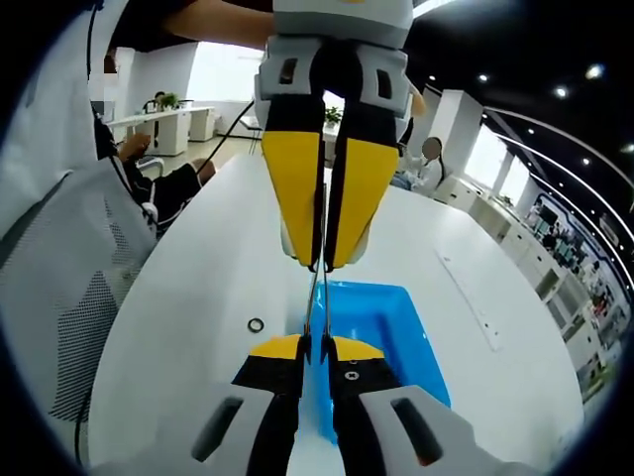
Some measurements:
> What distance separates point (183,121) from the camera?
2375 mm.
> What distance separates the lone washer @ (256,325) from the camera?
215 mm.
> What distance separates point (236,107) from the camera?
3435 mm.
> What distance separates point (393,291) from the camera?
248 mm.
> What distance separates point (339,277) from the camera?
316 mm.
